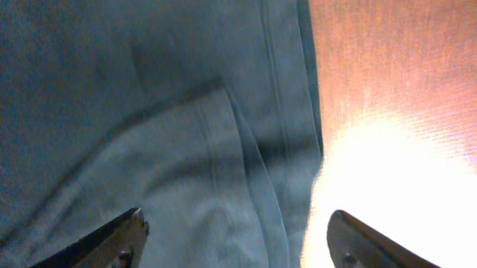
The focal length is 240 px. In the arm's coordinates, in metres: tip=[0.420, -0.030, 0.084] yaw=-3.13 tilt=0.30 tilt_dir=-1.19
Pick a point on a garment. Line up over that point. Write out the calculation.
Garment: pixel (161, 106)
Going straight down, the gripper lands at: (250, 159)
Offset right in the image ~ -0.070 m
Offset up in the image ~ 0.040 m
Image right, in the arm's axes = (cos(yaw), sin(yaw)) = (cos(-3.13), sin(-3.13)) = (-1.000, -0.012)
Image up, in the arm's axes = (-sin(yaw), cos(yaw)) = (0.012, -1.000)
Move = offset right * image right + offset up * image up = -0.070 * (-1.000, -0.012) + 0.040 * (0.012, -1.000) = (0.070, -0.039) m
Goal = tip + move = (0.420, -0.030) + (0.070, -0.039) = (0.490, -0.069) m
Distance to move = sqrt(0.070**2 + (-0.039)**2) = 0.080 m
Lined up before the move (within 0.02 m)? 0.080 >= 0.02, so no
